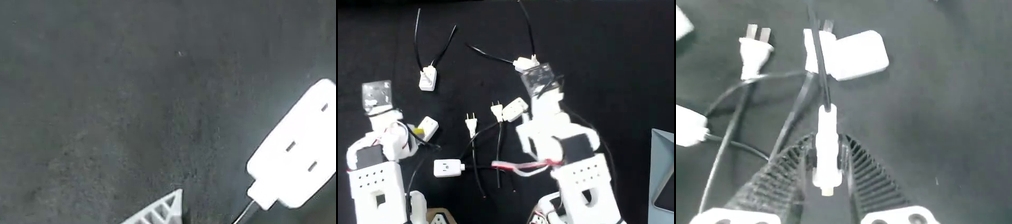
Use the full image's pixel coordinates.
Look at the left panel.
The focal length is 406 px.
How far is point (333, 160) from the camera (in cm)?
16.6
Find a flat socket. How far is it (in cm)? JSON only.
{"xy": [311, 144], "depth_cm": 16.6}
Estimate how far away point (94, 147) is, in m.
0.190
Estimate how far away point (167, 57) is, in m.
0.189
